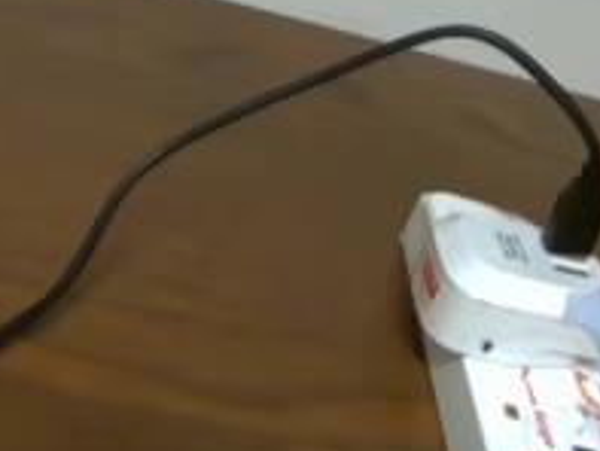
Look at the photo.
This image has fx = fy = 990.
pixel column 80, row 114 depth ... 0.451 m
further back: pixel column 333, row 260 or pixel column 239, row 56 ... Pixel column 239, row 56
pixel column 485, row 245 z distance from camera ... 0.360 m
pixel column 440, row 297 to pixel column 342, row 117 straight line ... 0.188 m
